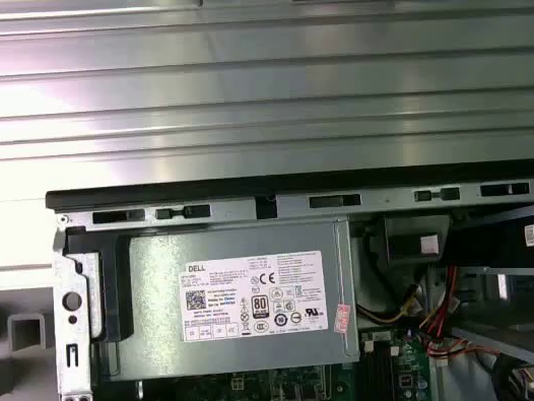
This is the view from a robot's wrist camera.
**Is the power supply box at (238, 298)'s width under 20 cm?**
Yes.

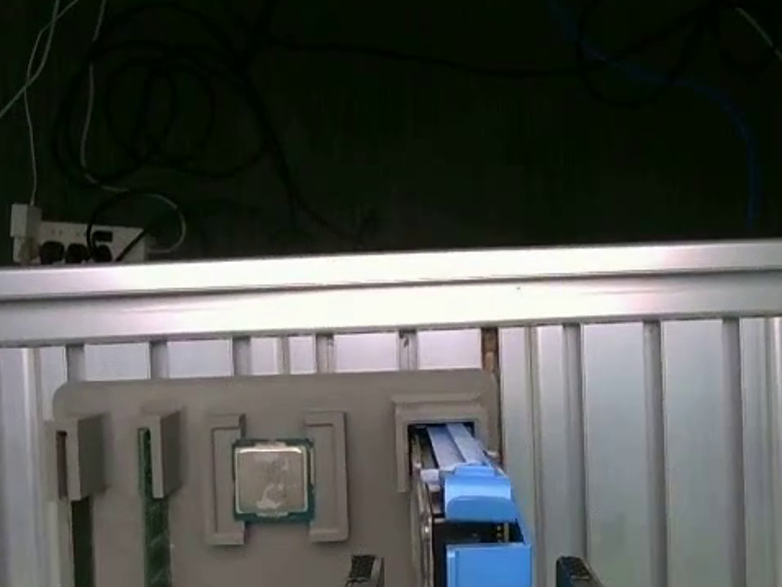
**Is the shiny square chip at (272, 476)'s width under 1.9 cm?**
No.

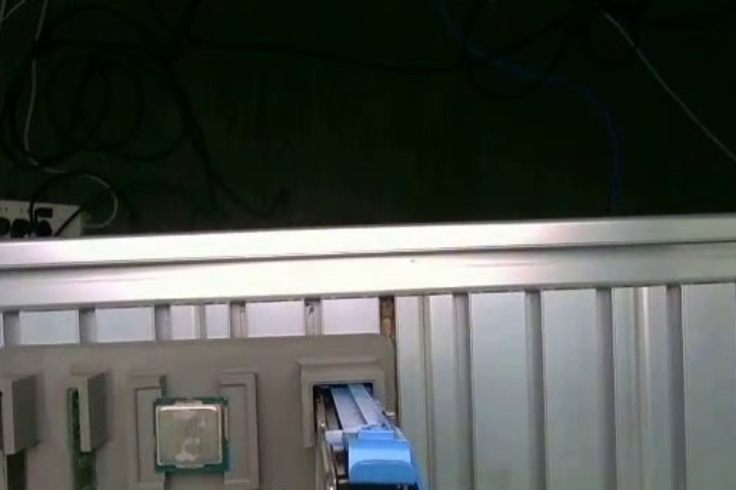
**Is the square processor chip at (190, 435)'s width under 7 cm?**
Yes.

